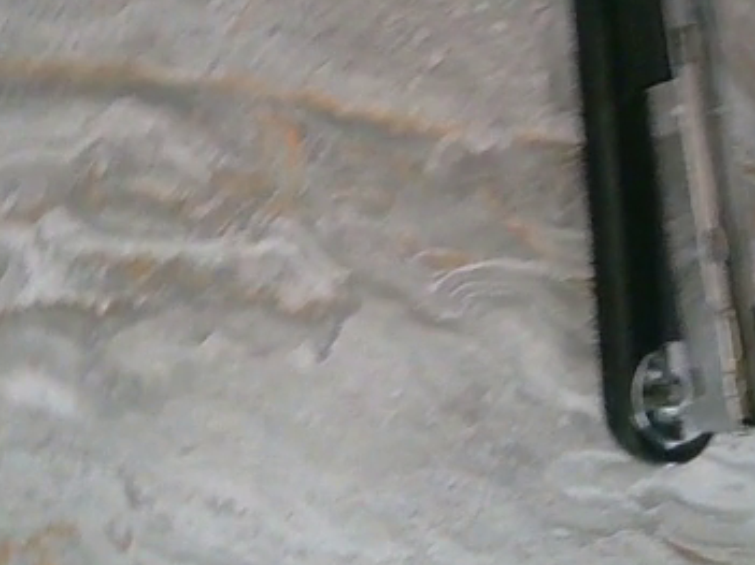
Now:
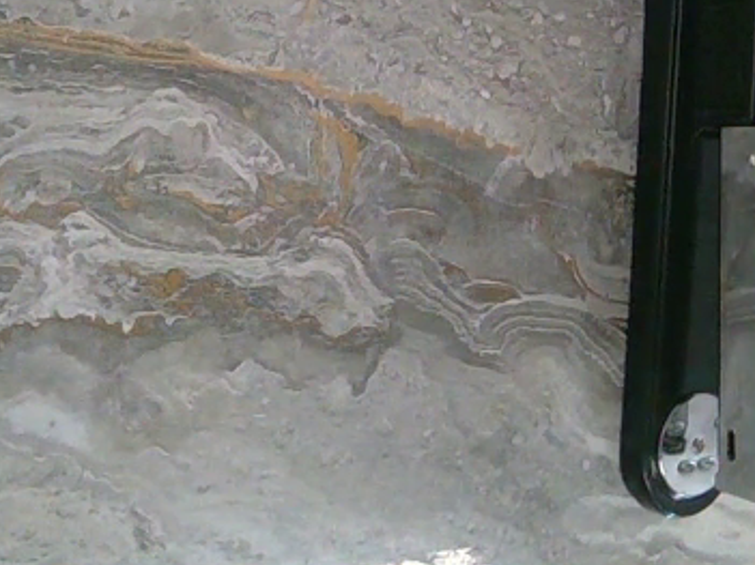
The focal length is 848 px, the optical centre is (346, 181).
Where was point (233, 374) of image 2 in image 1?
[203, 346]
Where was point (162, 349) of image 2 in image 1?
[136, 326]
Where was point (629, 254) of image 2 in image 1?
[582, 217]
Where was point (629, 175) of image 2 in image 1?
[572, 143]
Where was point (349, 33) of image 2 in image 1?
[281, 39]
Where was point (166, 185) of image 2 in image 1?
[128, 183]
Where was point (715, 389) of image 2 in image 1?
[679, 334]
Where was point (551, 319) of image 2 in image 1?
[508, 282]
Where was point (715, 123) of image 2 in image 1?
[641, 84]
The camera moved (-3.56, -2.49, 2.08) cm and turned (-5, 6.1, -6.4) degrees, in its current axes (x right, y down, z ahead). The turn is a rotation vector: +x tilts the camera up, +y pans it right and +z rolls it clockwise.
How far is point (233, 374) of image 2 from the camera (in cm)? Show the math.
In image 1: (203, 346)
Lens distortion: small
With the camera's turn undone = (203, 346) rotated by (5, -6.1, 6.4) degrees = (97, 251)
Parallax in x = 97 - 233 = -136 px
Pixels from centre = 97 - 346 = -249 px
Depth = (focal length × move right - pixels from centre × move ahead) / parallax = (848 × (-3.56) - (-249) × 2.08) / (-136) = (-3018.88 - (-517.92)) / (-136) = -2500.96 / (-136) = 18.4 cm
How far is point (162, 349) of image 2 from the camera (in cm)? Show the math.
In image 1: (136, 326)
Lens distortion: small
With the camera's turn undone = (136, 326) rotated by (5, -6.1, 6.4) degrees = (29, 225)
Parallax in x = 29 - 162 = -133 px
Pixels from centre = 29 - 346 = -317 px
Depth = (focal length × move right - pixels from centre × move ahead) / parallax = (848 × (-3.56) - (-317) × 2.08) / (-133) = (-3018.88 - (-659.36)) / (-133) = -2359.52 / (-133) = 17.7 cm
